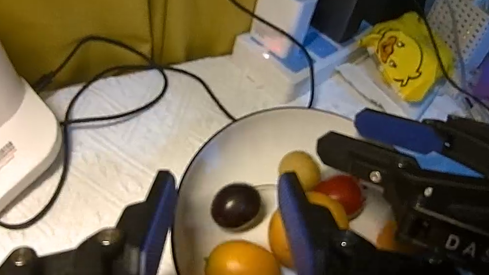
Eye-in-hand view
For the orange kumquat near column 242, row 271 to have a smaller x coordinate than the yellow duck packet near column 406, row 63, which way must the x-axis increase across the image: right or left?
Answer:
right
If the gripper drifted off the yellow duck packet near column 406, row 63 and ended up over the orange kumquat near column 242, row 271, which way did it drift, right or left?
Answer:
left
